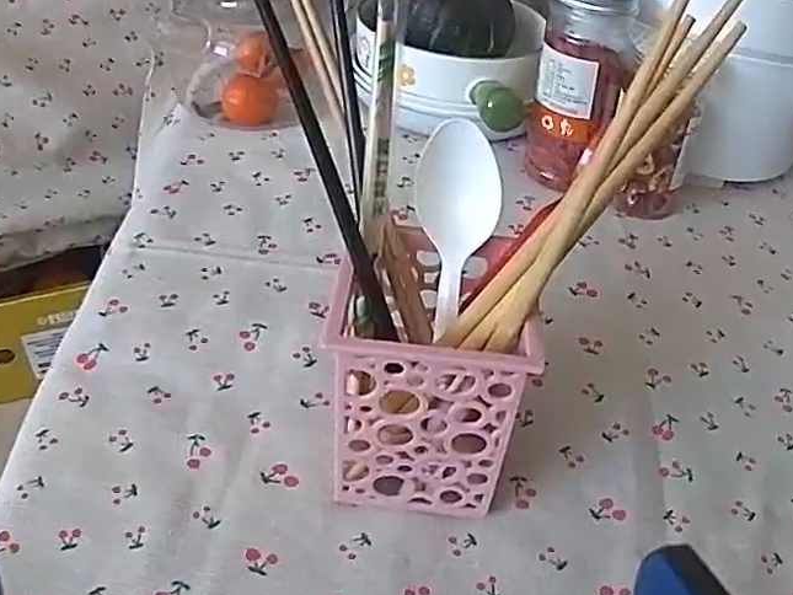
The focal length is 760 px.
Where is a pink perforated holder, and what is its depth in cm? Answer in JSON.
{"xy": [426, 423], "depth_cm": 28.2}
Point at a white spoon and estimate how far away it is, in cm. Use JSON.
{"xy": [460, 196], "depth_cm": 28.8}
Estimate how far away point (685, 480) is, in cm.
32.6
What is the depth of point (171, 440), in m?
0.35
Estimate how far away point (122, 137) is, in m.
0.69
